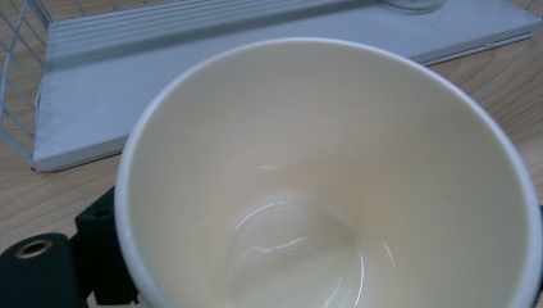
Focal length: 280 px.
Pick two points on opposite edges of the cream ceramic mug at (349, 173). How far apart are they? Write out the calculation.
Physical span ~ 9.5 cm
Edges: (119, 173), (525, 173)
Span in the image = 525 - 119 = 406 px
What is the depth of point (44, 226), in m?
0.141
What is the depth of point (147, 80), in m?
0.187
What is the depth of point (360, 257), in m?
0.113
